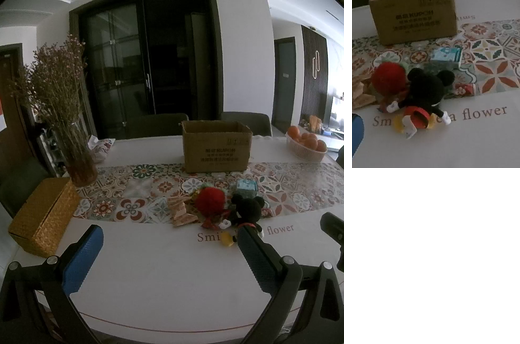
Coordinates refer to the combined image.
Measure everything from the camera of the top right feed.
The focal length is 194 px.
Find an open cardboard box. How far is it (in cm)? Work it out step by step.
Position in the image: (413, 9)
Edge pixels: (372, 16), (455, 4)
Apparent size = √((455 − 372)² + (16 − 4)²) = 84 px
Physical size ≈ 23.0 cm
Depth = focal length × physical size / apparent size = 194 × 23.0 / 84 = 53.1 cm
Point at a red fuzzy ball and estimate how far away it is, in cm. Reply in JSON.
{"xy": [389, 77], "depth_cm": 38.6}
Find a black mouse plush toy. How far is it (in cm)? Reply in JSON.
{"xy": [425, 93], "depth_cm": 34.1}
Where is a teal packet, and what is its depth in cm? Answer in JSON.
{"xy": [447, 55], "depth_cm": 46.8}
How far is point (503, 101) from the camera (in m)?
0.381
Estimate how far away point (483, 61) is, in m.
0.477
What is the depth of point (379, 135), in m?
0.348
